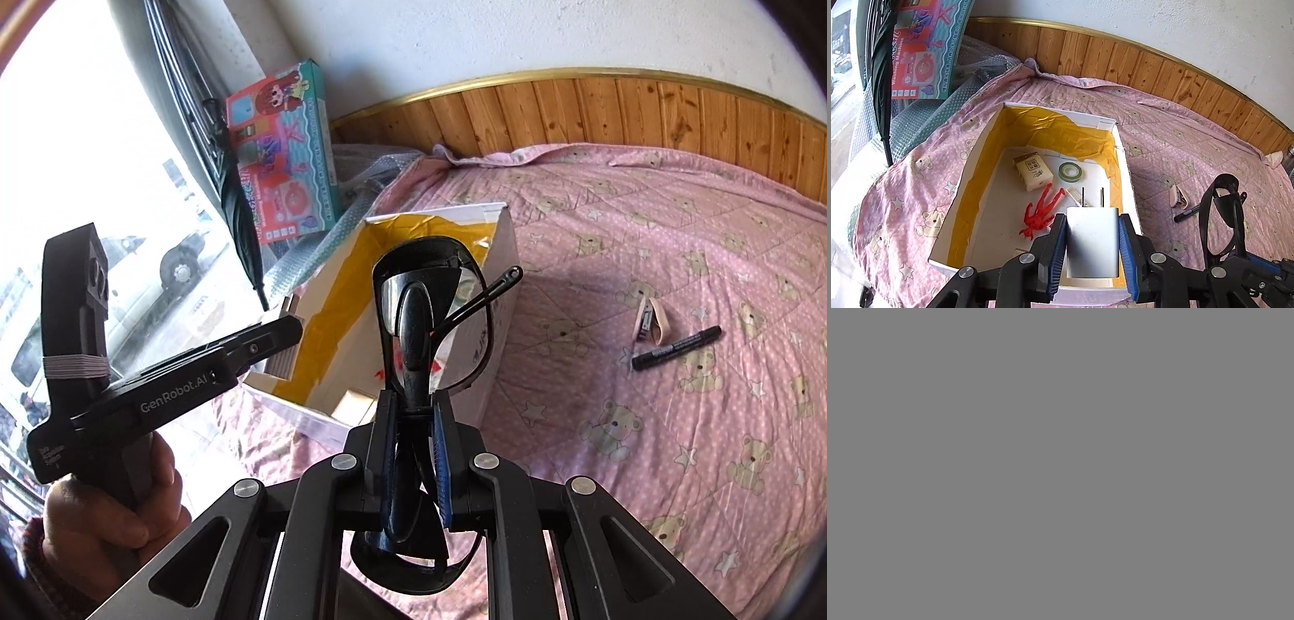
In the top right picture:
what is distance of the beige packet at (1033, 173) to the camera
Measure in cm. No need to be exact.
About 37cm
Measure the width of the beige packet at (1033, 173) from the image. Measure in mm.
About 55mm
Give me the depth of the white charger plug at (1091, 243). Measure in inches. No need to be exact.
About 4in
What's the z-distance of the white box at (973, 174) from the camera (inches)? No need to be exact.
About 10in
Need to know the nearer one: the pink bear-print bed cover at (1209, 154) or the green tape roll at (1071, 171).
The green tape roll
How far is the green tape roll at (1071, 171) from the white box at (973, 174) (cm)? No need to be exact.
About 21cm
